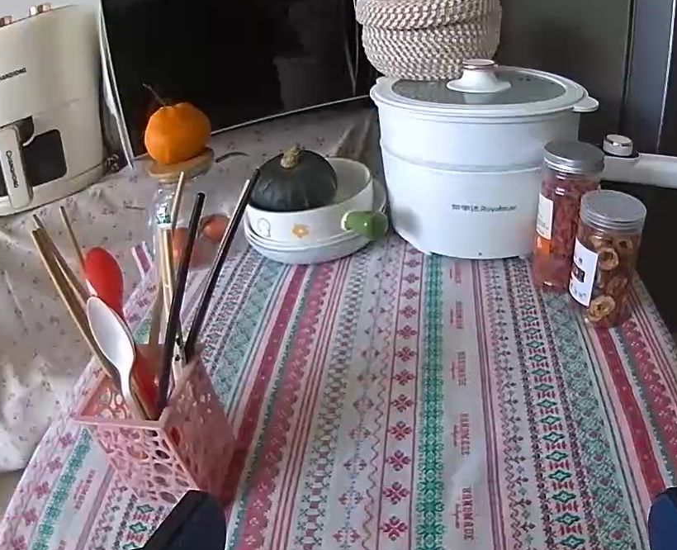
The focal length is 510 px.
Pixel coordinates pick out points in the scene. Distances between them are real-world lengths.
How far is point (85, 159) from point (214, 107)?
219 mm

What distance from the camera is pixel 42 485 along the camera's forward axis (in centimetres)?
36.4

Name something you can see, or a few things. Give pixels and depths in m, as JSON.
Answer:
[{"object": "red spoon", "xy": [103, 274], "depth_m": 0.324}, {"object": "white spoon", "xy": [114, 339], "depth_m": 0.315}, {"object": "white pot", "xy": [478, 165], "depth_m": 0.458}, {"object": "pink perforated holder", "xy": [165, 433], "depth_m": 0.279}, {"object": "dark squash", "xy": [295, 180], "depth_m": 0.549}]

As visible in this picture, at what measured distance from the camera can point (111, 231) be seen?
2.390ft

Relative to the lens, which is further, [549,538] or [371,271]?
[371,271]

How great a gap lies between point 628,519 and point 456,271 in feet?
1.036

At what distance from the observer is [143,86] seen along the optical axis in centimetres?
61.3

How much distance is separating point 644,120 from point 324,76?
445 mm

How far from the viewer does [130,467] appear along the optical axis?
313 millimetres

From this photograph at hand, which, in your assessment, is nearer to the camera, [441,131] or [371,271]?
[441,131]

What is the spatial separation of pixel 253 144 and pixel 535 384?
21.47 inches

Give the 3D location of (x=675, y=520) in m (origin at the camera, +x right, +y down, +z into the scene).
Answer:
(0.066, 0.048, 0.076)

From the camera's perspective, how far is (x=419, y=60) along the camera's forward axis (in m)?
0.518

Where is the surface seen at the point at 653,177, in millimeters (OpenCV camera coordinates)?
(344, -121, 487)

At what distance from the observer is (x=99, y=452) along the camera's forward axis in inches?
15.33

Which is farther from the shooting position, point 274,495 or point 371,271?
point 371,271

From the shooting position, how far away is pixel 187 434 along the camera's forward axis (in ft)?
1.010

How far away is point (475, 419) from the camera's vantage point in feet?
1.191
